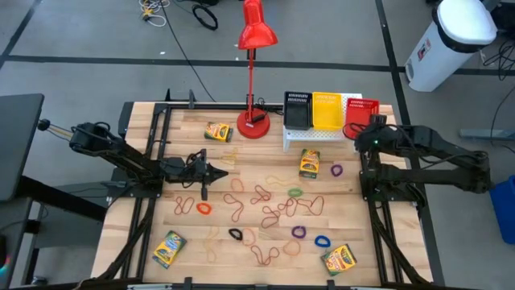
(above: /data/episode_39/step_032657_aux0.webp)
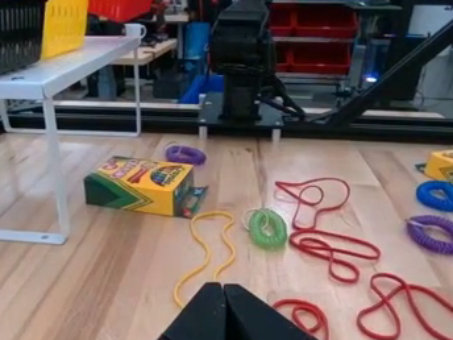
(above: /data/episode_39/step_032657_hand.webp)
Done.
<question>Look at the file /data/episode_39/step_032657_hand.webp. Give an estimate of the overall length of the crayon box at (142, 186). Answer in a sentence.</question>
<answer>The object referred to as the crayon box at (142, 186) is roughly 111mm long.</answer>
